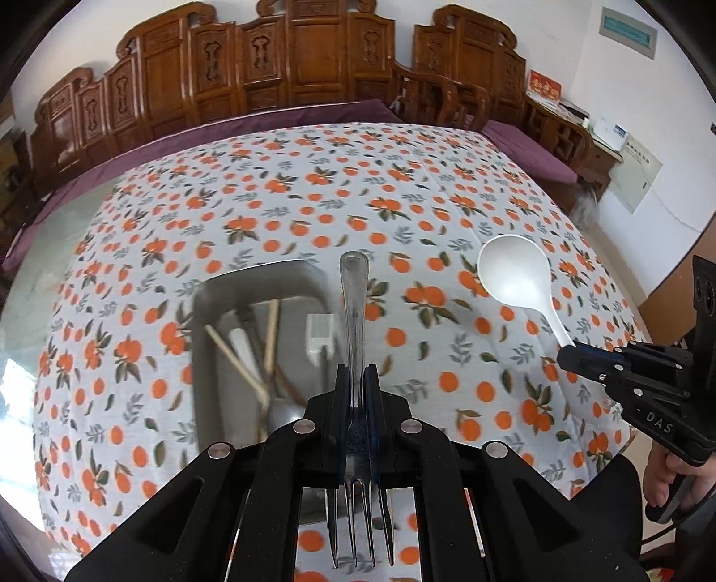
Seen from the camera, the point at [442, 243] lies at a depth of 0.345 metres.
Between the point at [453, 93] and the point at [442, 243], the distance is 0.616 metres.
The camera is separated from the point at [266, 379] by 0.226 metres.
The point at [453, 93] is at a depth of 0.593 metres.
